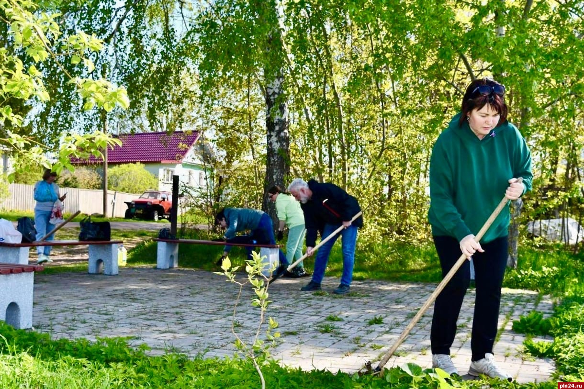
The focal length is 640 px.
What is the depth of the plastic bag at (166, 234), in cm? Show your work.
Edges: (157, 236), (175, 236)
Actual size ≈ 37.4 cm
Apparent size = 175 − 157 = 18 px
Distance = focal length × actual size / apparent size = 640 × 37.4 / 18 = 1329.8 cm
